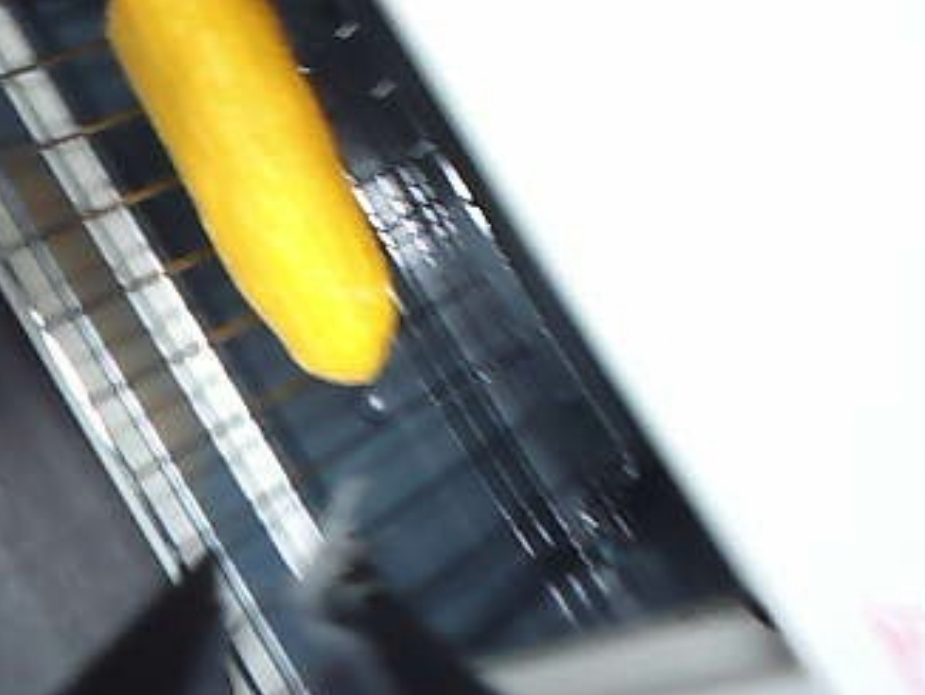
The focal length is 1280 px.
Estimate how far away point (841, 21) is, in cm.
33.6
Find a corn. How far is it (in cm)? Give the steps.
Location: (202, 52)
Endpoints: (192, 197), (328, 127)
Span in pixels = √((328 − 192)² + (197 − 127)²) = 153 px
Actual span ≈ 4.2 cm
Depth = focal length × actual span / span in pixels = 1280 × 4.2 / 153 = 35.1 cm
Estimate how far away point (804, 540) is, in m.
0.259
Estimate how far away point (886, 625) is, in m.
0.262
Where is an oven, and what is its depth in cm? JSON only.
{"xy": [759, 438], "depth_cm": 26.4}
